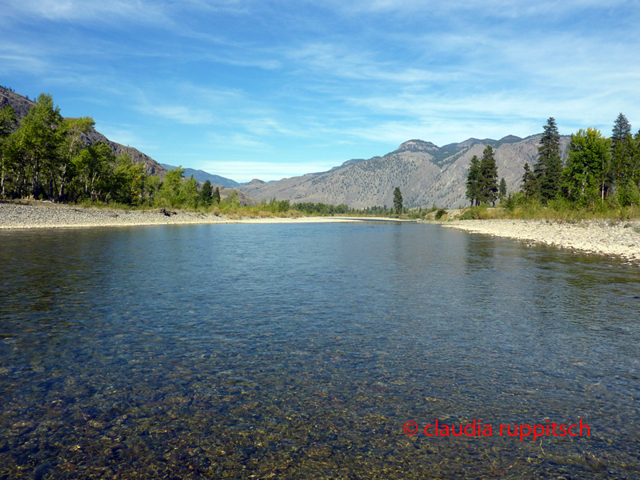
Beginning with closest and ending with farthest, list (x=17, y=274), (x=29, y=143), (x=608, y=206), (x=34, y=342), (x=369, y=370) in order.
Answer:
(x=369, y=370)
(x=34, y=342)
(x=17, y=274)
(x=608, y=206)
(x=29, y=143)

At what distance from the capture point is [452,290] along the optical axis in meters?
17.0

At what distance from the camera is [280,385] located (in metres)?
7.60

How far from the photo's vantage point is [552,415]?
648cm

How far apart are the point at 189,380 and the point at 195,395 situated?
0.71 metres

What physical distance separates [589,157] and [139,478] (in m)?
77.8

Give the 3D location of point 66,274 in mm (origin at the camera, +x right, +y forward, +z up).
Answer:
(-12526, 19297, -1722)

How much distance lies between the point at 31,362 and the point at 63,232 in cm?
4804

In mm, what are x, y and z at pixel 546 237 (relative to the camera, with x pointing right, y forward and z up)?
(25183, 43312, 311)

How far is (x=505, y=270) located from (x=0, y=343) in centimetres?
2230

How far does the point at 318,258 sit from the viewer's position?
28719 mm

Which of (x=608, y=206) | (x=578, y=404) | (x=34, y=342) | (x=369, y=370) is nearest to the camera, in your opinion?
(x=578, y=404)

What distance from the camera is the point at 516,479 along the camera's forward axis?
497 cm

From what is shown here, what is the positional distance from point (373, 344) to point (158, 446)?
5750 millimetres

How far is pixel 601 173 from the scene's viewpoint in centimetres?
6291

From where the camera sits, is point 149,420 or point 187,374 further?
point 187,374

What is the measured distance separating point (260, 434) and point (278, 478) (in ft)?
3.43

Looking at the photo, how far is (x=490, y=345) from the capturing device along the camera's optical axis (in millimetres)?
9914

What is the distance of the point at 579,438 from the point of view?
5.86m

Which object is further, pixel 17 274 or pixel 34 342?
pixel 17 274

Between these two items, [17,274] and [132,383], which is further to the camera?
[17,274]

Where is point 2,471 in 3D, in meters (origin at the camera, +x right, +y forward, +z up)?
(-4.09, 5.01, -2.98)

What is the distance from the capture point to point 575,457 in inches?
213
